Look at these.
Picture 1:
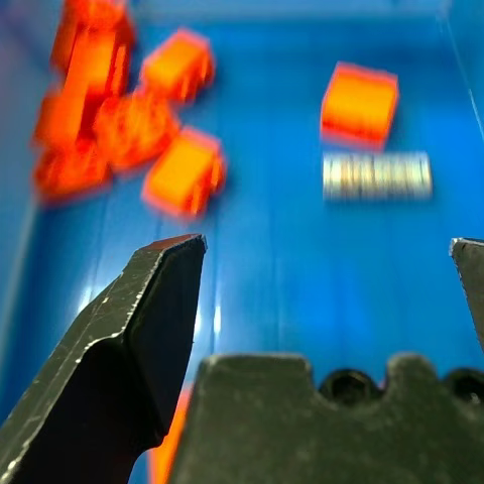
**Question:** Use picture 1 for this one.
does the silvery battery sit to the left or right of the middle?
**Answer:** Right.

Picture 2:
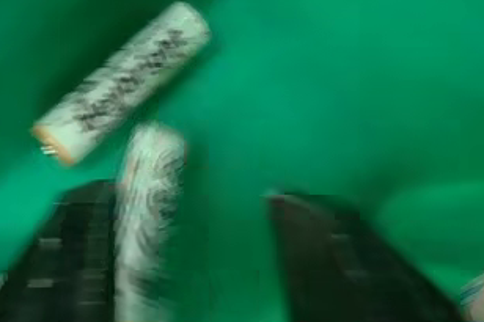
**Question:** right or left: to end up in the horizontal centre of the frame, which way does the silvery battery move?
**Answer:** Right.

